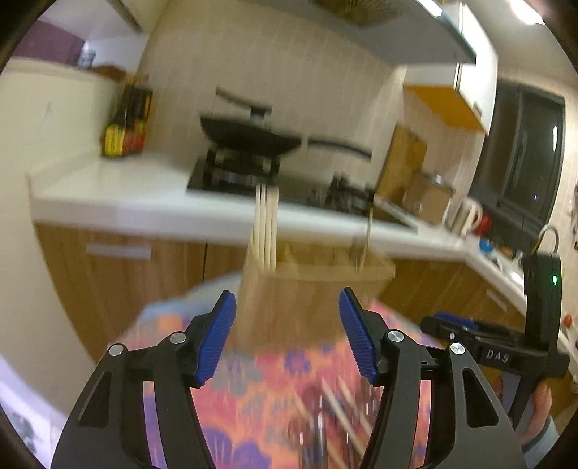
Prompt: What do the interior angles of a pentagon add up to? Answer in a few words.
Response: 540 degrees

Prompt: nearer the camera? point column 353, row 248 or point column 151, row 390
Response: Point column 151, row 390.

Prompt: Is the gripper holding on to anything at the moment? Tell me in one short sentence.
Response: No, its black fingers are open and don't appear to be holding anything.

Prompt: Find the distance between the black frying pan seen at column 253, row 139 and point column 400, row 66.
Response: 99 cm.

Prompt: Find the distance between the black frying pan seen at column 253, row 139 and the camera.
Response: 50 cm.

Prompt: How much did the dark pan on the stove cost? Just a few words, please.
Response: Can't tell from the photo.

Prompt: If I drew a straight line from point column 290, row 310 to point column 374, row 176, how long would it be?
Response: 110 cm.

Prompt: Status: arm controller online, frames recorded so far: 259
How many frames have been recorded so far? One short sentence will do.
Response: So far, 259 frames have been recorded.

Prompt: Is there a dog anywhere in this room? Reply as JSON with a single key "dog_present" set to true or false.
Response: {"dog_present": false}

